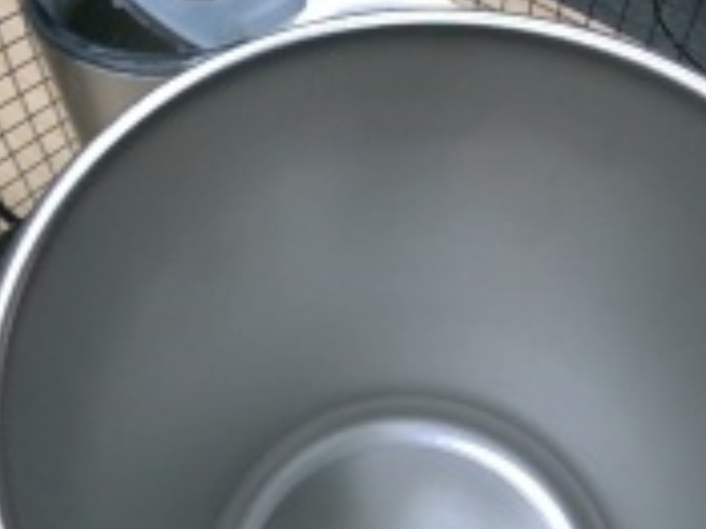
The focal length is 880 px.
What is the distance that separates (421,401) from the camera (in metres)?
0.118

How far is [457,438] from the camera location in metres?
0.117

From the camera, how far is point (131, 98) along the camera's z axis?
215 millimetres

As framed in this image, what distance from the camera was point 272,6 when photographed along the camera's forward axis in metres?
0.204

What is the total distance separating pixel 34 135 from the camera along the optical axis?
1.417 ft

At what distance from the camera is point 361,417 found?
117 millimetres
